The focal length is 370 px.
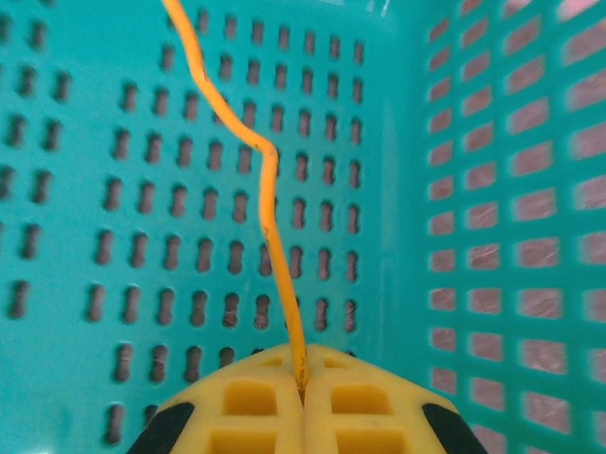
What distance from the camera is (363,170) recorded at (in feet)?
0.396

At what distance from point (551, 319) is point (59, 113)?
0.437ft

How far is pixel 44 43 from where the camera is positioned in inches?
4.20

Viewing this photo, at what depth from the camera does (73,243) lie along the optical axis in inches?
3.90

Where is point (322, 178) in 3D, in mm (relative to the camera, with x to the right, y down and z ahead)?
(5, -15, 120)

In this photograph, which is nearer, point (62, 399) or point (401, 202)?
point (62, 399)

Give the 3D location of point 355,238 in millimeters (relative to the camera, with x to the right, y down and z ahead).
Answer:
(15, 5, 116)

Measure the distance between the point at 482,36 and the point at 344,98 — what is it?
4.4 cm

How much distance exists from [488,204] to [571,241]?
0.022 metres

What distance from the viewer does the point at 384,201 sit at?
0.392 ft

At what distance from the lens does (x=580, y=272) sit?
2.74 inches

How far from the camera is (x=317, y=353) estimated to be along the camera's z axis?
85 millimetres

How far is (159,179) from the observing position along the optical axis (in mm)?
107

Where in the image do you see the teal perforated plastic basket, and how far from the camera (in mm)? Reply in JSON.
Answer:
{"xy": [511, 237], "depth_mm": 84}

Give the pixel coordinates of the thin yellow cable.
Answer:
(267,189)

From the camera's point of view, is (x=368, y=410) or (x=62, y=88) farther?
(x=62, y=88)

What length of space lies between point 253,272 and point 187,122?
0.163ft

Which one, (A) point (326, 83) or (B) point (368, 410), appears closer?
(B) point (368, 410)

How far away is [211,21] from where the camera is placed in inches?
4.68
